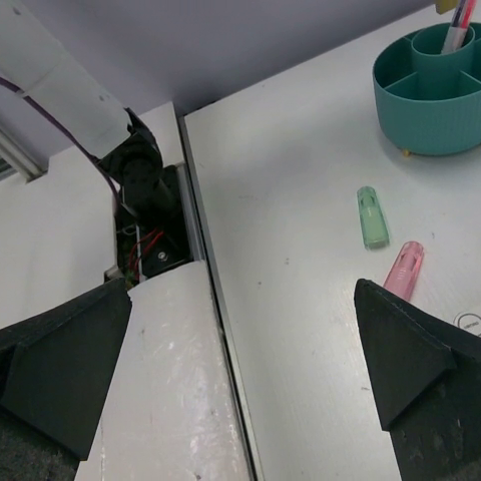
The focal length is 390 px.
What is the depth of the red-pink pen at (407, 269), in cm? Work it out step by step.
Real span ≈ 2.4 cm
Edge pixels: (395, 263), (417, 274)
Span in the image = √((417 − 395)² + (274 − 263)²) = 25 px
Depth = focal length × real span ÷ span in the image = 390 × 2.4 ÷ 25 = 37.4 cm
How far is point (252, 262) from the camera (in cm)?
47.4
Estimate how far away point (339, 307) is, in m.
0.402
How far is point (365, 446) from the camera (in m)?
0.322
